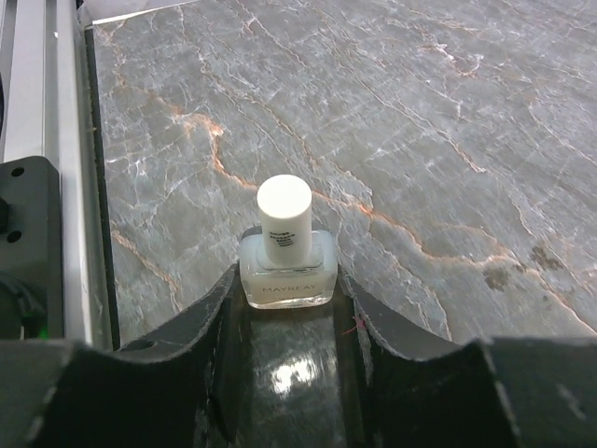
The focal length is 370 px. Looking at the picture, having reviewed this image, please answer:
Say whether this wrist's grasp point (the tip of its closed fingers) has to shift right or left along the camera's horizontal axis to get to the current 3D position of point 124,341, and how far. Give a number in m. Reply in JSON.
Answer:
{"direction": "left", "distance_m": 0.068}

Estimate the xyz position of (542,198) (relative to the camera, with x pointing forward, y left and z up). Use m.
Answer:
(0.179, -0.121, 0.013)

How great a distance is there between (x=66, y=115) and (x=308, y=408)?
0.213 m

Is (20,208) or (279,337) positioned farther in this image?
(20,208)

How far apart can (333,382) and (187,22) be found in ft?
0.871

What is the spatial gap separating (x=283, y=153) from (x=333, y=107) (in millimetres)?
46

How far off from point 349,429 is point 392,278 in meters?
0.062

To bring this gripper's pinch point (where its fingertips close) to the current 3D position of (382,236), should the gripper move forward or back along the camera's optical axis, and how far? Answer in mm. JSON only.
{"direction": "forward", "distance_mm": 20}

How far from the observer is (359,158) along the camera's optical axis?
19.5cm

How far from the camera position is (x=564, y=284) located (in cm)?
15.5

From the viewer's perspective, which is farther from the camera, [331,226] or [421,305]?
[331,226]

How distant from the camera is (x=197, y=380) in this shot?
85mm

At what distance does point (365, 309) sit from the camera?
4.25 inches

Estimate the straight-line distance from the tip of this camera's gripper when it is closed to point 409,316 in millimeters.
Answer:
51

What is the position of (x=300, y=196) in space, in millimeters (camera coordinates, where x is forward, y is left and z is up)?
(103, -1, 8)

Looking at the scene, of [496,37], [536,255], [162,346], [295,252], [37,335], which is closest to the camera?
[162,346]

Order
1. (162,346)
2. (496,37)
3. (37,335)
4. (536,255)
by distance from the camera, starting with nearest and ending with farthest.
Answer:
(162,346), (37,335), (536,255), (496,37)

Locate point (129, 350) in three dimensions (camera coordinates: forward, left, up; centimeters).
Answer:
(7.7, 3.6, -2.7)

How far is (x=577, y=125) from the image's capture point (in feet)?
0.672

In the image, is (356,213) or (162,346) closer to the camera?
(162,346)

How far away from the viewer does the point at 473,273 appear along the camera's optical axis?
15.9cm

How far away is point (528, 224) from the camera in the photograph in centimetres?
17.1

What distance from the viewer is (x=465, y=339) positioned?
144mm

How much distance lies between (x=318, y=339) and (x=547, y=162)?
0.502 feet

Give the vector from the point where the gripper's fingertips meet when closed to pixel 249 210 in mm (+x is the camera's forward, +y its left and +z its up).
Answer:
(30, 21, 28)

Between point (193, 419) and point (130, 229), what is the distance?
0.382ft

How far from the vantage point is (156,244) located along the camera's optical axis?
6.69 inches
